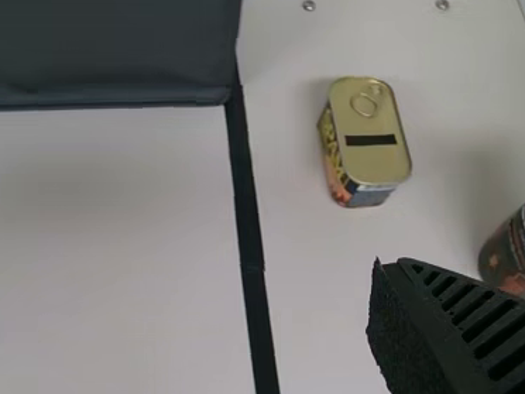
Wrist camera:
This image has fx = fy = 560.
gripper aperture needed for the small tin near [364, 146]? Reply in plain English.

The width across the small tin near [364, 146] works out to 6.3 centimeters.

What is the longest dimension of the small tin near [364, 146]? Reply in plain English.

From one end to the other, the small tin near [364, 146] is roughly 10.8 centimeters.

